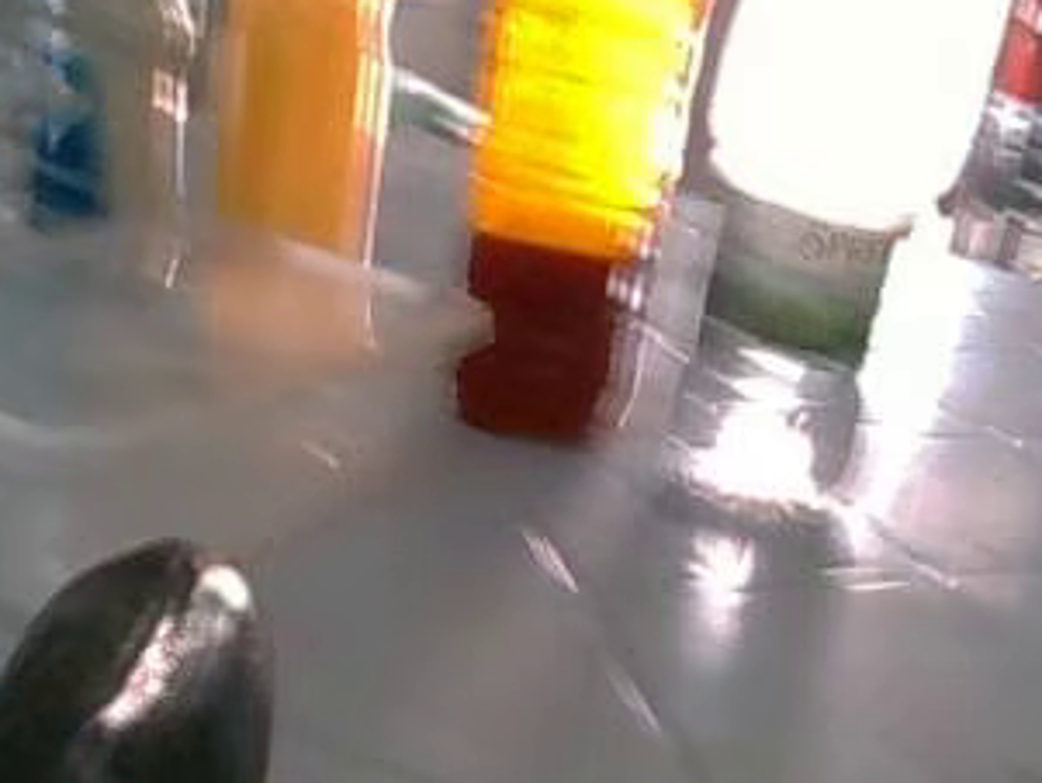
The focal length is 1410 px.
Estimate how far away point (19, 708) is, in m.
0.076
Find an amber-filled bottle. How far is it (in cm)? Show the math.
Location: (600, 5)
Edge pixels: (487, 81), (686, 111)
Span in the image = sqrt((686 - 487)^2 + (111 - 81)^2) = 201 px
Physical span: about 6.0 cm
Distance from the camera = focal length * physical span / span in the image = 1410 * 6.0 / 201 = 42.1 cm
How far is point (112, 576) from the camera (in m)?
0.093
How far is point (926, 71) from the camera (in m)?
0.389
